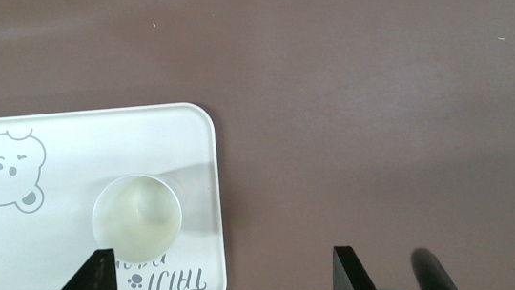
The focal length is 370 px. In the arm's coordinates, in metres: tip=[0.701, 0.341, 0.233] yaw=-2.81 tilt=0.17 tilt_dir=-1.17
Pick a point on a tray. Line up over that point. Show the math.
Tray: pixel (24, 178)
Spot straight below the gripper: (239, 185)
Offset right in the image ≈ -0.234 m
Offset up in the image ≈ 0.010 m
Image right, in the arm's axes = (cos(yaw), sin(yaw)) = (cos(-2.81), sin(-2.81)) = (-0.946, -0.326)
Image up, in the arm's axes = (-sin(yaw), cos(yaw)) = (0.326, -0.946)
Move = offset right · image right + offset up · image up = -0.234 · (-0.946, -0.326) + 0.010 · (0.326, -0.946) = (0.225, 0.067) m
New position = tip + move = (0.701, 0.341) + (0.225, 0.067) = (0.926, 0.408) m
Length of the move = √(0.225² + 0.067²) = 0.235 m
Lined up to begin with (within 0.02 m)? 0.235 ≥ 0.02, so no
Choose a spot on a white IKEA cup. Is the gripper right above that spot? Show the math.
White IKEA cup: pixel (136, 217)
Spot straight below the gripper: (239, 185)
Offset right in the image ≈ -0.110 m
Offset up in the image ≈ -0.033 m
Image right, in the arm's axes = (cos(yaw), sin(yaw)) = (cos(-2.81), sin(-2.81)) = (-0.946, -0.326)
Image up, in the arm's axes = (-sin(yaw), cos(yaw)) = (0.326, -0.946)
Move = offset right · image right + offset up · image up = -0.110 · (-0.946, -0.326) + (-0.033) · (0.326, -0.946) = (0.093, 0.067) m
New position = tip + move = (0.701, 0.341) + (0.093, 0.067) = (0.794, 0.408) m
Length of the move = √(0.093² + 0.067²) = 0.115 m
Lined up (within 0.02 m)? 0.115 ≥ 0.02, so no
